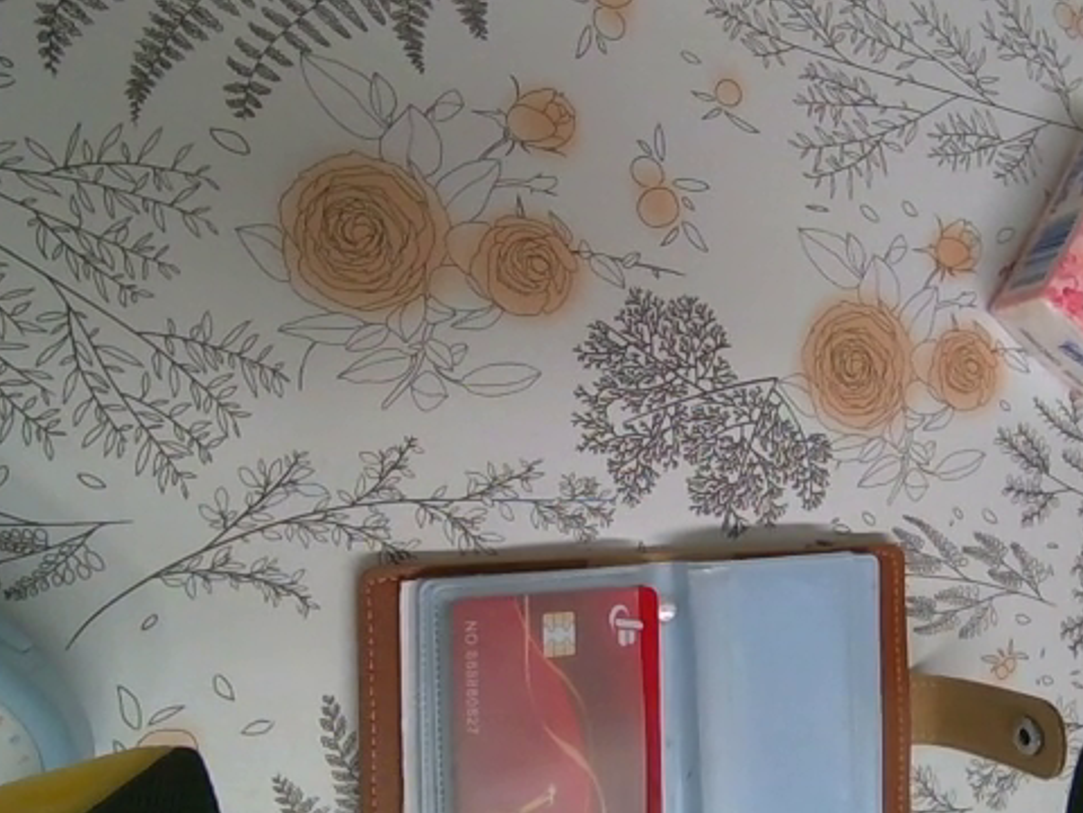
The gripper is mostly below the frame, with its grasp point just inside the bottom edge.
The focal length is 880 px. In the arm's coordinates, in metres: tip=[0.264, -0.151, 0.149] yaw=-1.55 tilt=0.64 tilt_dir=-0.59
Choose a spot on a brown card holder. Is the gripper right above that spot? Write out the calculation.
Brown card holder: at (639, 755)
Spot straight below the gripper: (431, 636)
Gap right in the picture ≈ 0.053 m
Gap up in the picture ≈ -0.034 m
Picture right, in the arm's axes = (cos(yaw), sin(yaw)) = (cos(-1.55), sin(-1.55)) = (0.021, -1.000)
Picture up, in the arm's axes = (-sin(yaw), cos(yaw)) = (1.000, 0.021)
Move = gap right × picture right + gap up × picture up = 0.053 × (0.021, -1.000) + (-0.034) × (1.000, 0.021) = (-0.033, -0.054) m
Goal = tip + move = (0.264, -0.151) + (-0.033, -0.054) = (0.231, -0.205) m
Length of the move = √((-0.033)² + (-0.054)²) = 0.063 m
Lined up (within 0.02 m)? 0.063 ≥ 0.02, so no
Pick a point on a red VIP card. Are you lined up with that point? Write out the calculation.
Red VIP card: at (553, 766)
Spot straight below the gripper: (431, 636)
Gap right in the picture ≈ 0.030 m
Gap up in the picture ≈ -0.034 m
Picture right, in the arm's axes = (cos(yaw), sin(yaw)) = (cos(-1.55), sin(-1.55)) = (0.021, -1.000)
Picture up, in the arm's axes = (-sin(yaw), cos(yaw)) = (1.000, 0.021)
Move = gap right × picture right + gap up × picture up = 0.030 × (0.021, -1.000) + (-0.034) × (1.000, 0.021) = (-0.033, -0.031) m
Goal = tip + move = (0.264, -0.151) + (-0.033, -0.031) = (0.231, -0.182) m
Length of the move = √((-0.033)² + (-0.031)²) = 0.045 m
Lined up (within 0.02 m)? 0.045 ≥ 0.02, so no
